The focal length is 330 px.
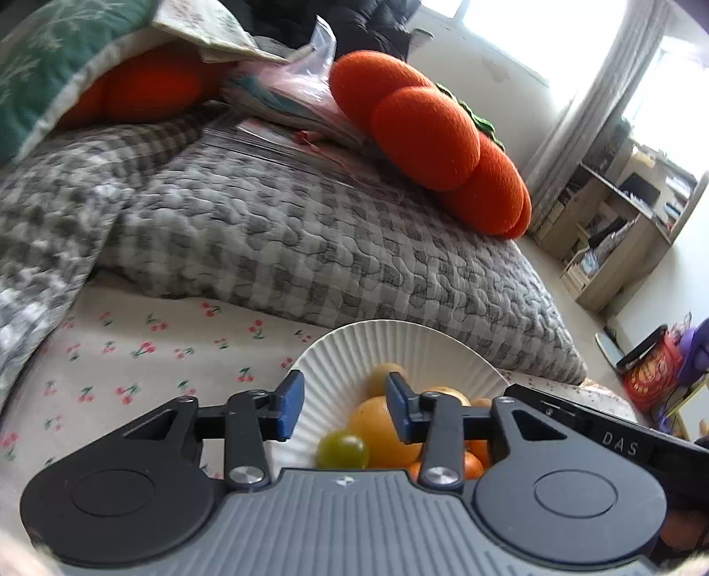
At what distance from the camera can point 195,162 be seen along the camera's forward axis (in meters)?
0.283

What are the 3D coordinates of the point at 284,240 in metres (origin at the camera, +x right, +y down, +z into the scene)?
(-0.046, -0.050, 0.258)

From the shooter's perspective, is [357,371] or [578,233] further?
[578,233]

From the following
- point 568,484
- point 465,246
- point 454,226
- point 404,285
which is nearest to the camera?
point 568,484

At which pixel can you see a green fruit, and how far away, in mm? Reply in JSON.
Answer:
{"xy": [342, 449], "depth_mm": 164}

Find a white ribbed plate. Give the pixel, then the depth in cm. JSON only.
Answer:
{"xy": [399, 345], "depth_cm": 25.4}

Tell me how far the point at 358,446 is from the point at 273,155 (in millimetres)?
307

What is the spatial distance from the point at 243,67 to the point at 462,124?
0.310m

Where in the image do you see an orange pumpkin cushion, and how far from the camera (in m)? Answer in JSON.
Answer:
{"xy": [425, 138], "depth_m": 0.306}

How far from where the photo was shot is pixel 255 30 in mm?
647

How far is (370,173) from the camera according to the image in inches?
15.22

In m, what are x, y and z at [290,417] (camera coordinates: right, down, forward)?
(-0.017, 0.037, 0.104)

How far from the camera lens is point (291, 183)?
30.6 cm

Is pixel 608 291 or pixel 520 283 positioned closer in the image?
pixel 520 283

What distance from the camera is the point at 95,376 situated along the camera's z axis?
6.93 inches

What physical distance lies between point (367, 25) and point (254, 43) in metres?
0.634

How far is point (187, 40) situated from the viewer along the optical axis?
291 mm

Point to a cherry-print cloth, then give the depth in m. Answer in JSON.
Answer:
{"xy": [146, 350], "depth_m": 0.206}

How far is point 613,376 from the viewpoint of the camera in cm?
118.7

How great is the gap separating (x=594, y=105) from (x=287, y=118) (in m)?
2.260

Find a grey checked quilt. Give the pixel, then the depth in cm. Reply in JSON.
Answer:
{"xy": [310, 248], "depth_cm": 26.4}

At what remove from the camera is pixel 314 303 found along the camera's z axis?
273mm
